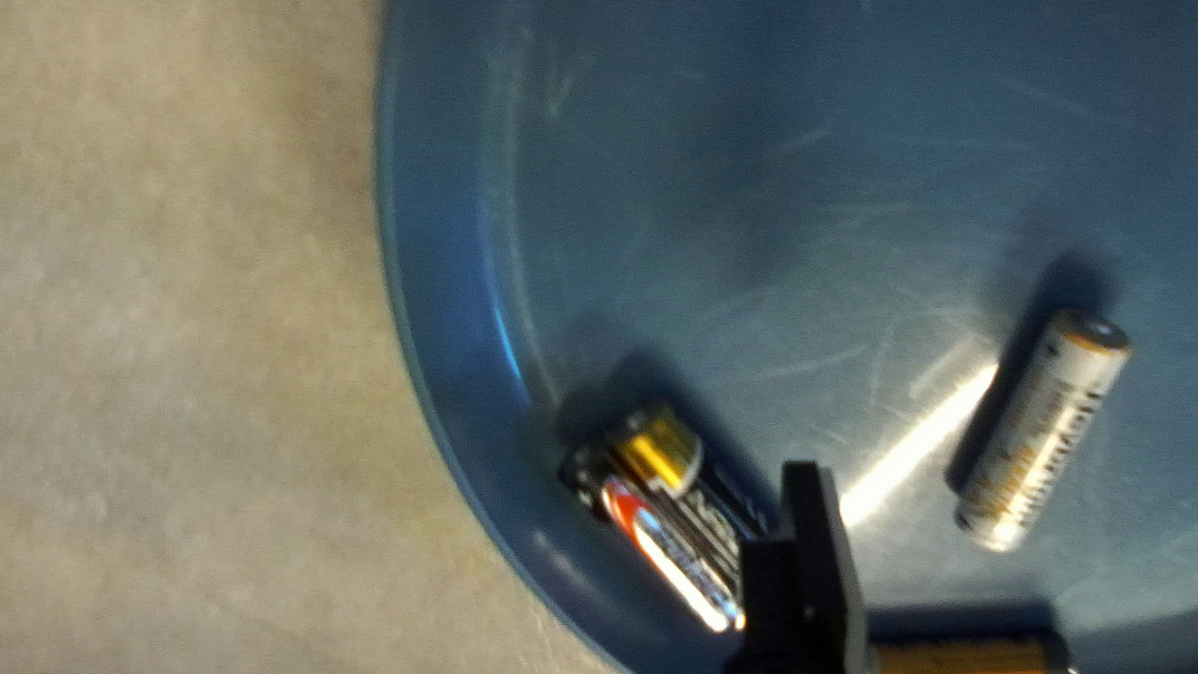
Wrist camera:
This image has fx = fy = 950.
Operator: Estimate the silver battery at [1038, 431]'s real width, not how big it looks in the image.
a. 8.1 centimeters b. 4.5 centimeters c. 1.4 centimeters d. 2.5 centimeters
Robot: c.
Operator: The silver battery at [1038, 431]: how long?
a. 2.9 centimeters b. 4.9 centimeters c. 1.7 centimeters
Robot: b.
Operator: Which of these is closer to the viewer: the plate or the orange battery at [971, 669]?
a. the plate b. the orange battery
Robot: a.
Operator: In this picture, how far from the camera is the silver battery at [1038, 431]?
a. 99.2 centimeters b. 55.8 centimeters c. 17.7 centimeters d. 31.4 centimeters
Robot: c.
